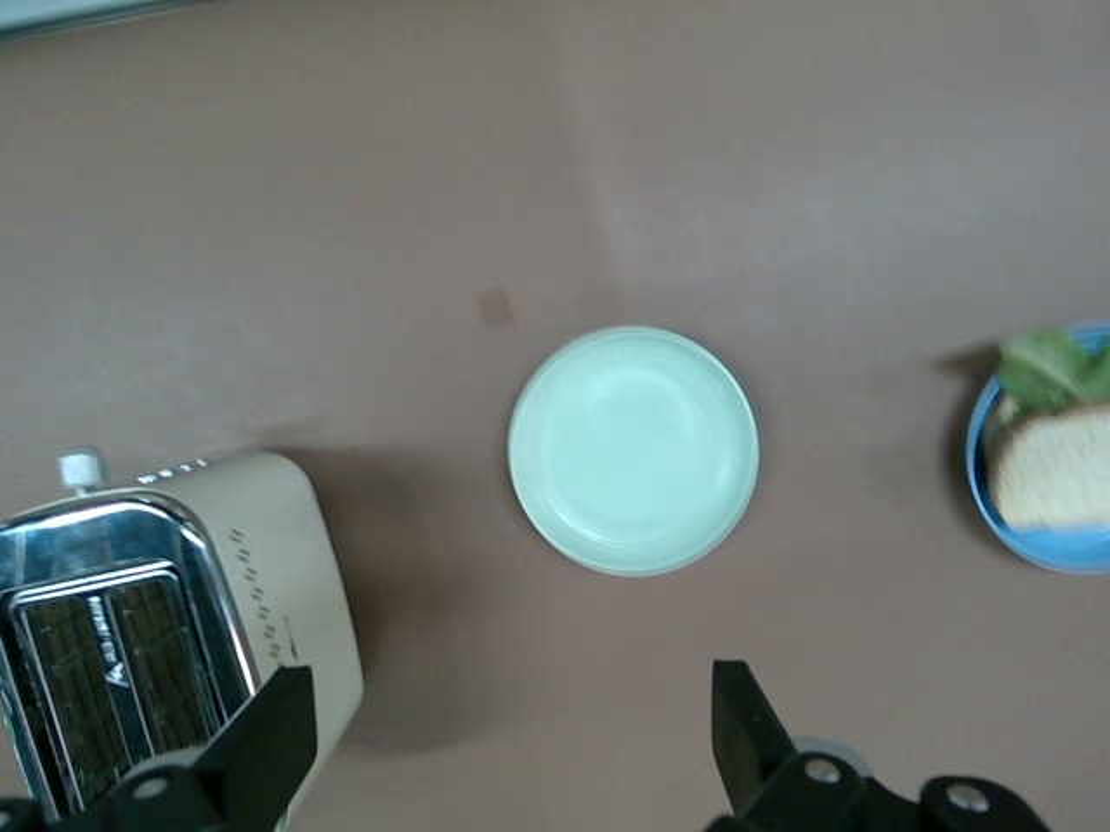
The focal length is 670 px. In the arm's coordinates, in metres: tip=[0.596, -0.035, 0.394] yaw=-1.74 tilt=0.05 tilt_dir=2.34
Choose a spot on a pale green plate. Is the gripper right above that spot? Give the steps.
Pale green plate: at (633, 442)
Where the gripper would land: (561, 438)
Gap right in the picture ≈ 0.060 m
Gap up in the picture ≈ -0.005 m
Picture right, in the arm's axes = (cos(yaw), sin(yaw)) = (cos(-1.74), sin(-1.74)) = (-0.168, -0.986)
Picture up, in the arm's axes = (-sin(yaw), cos(yaw)) = (0.986, -0.168)
Move = gap right × picture right + gap up × picture up = 0.060 × (-0.168, -0.986) + (-0.005) × (0.986, -0.168) = (-0.015, -0.058) m
New position = tip + move = (0.596, -0.035) + (-0.015, -0.058) = (0.581, -0.093) m
Distance to move = √((-0.015)² + (-0.058)²) = 0.060 m
Lined up (within 0.02 m)? 0.060 ≥ 0.02, so no
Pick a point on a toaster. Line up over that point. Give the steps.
Toaster: at (101, 588)
Where the gripper would land: (561, 438)
Gap right in the picture ≈ -0.267 m
Gap up in the picture ≈ -0.057 m
Picture right, in the arm's axes = (cos(yaw), sin(yaw)) = (cos(-1.74), sin(-1.74)) = (-0.168, -0.986)
Picture up, in the arm's axes = (-sin(yaw), cos(yaw)) = (0.986, -0.168)
Move = gap right × picture right + gap up × picture up = -0.267 × (-0.168, -0.986) + (-0.057) × (0.986, -0.168) = (-0.011, 0.273) m
New position = tip + move = (0.596, -0.035) + (-0.011, 0.273) = (0.585, 0.238) m
Distance to move = √((-0.011)² + 0.273²) = 0.273 m
Already lined up (within 0.02 m)? 0.273 ≥ 0.02, so no
